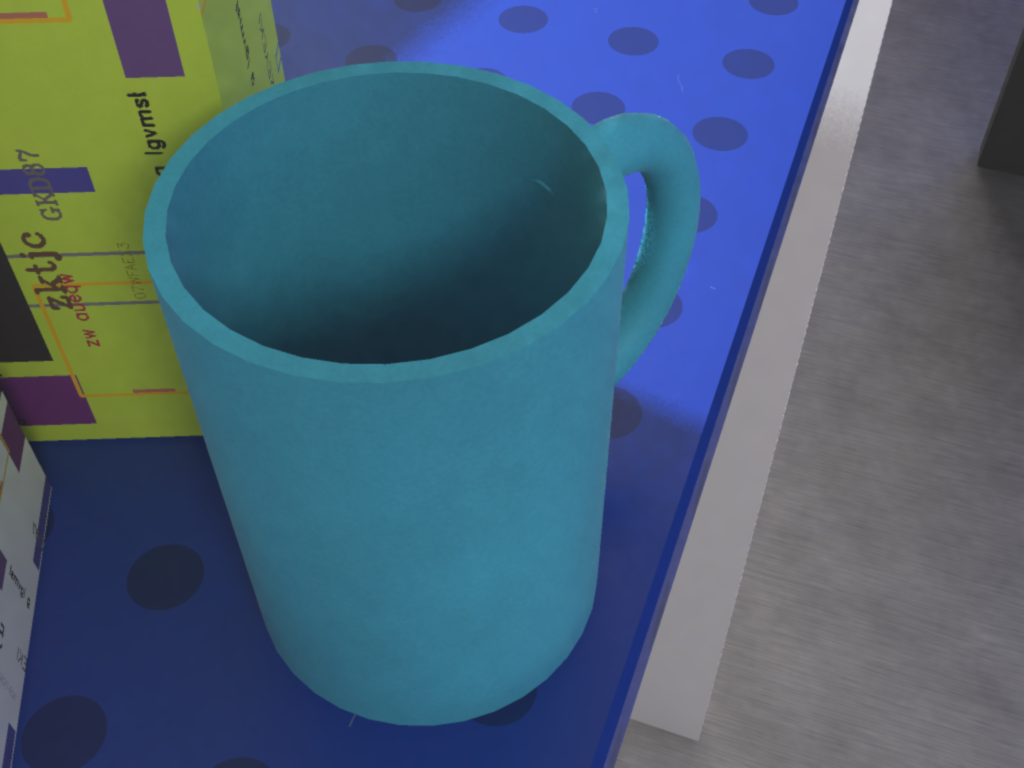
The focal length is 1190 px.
The spot at pixel (233, 52) appears at a camera distance of 20.3 centimeters.
Of the two, the spot at pixel (174, 355) and the mug located at (442, 465), the one nearest the camera is the mug located at (442, 465).
The camera sees the spot at pixel (548, 703) at a depth of 21.7 centimeters.
Of the spot at pixel (796, 683) and the spot at pixel (236, 379), the camera is closer to the spot at pixel (236, 379).
The vector from the spot at pixel (236, 379) to the mug located at (442, 465) has a length of 2.9 centimeters.
Between the spot at pixel (659, 290) and the spot at pixel (403, 391), the one that lies farther from the camera is the spot at pixel (659, 290).
The real-world distance between the spot at pixel (403, 391) and the spot at pixel (796, 683) is approximately 99.2 centimeters.
The Euclidean distance from the spot at pixel (548, 703) to the spot at pixel (659, 290) measures 8.1 centimeters.
